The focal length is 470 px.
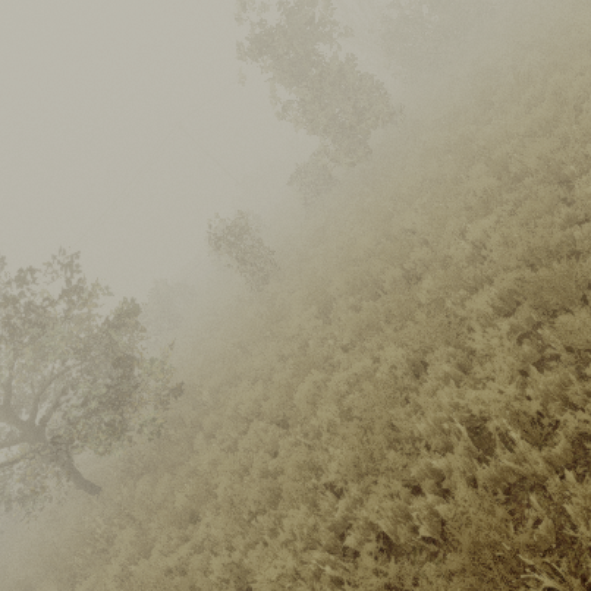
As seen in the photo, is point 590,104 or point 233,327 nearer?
point 590,104

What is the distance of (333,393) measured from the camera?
7.28 metres

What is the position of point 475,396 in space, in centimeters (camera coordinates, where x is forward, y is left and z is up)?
(480, -183, -101)

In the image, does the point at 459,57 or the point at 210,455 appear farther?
the point at 459,57

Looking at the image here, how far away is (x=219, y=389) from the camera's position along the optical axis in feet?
40.7

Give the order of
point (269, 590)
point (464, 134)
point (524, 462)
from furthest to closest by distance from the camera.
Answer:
1. point (464, 134)
2. point (269, 590)
3. point (524, 462)

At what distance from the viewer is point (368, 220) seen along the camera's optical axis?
12.8 metres

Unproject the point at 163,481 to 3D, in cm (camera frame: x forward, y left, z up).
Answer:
(979, 269, -378)

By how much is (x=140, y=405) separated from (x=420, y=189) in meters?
8.40

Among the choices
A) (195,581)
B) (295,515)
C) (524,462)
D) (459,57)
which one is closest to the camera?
(524,462)

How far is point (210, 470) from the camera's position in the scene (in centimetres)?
869

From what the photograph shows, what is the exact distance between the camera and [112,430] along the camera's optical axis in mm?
10942

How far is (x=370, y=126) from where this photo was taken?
51.7ft

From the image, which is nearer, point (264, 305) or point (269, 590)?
point (269, 590)

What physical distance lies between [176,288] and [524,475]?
28.4 meters

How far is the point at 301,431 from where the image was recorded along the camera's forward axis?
25.2ft

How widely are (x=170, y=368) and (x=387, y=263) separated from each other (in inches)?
252

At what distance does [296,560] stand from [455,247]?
5.13 metres

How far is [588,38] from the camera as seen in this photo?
981 centimetres

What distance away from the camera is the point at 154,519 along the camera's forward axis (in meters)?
9.28

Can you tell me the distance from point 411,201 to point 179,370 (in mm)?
10101

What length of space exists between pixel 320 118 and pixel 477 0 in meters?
11.4
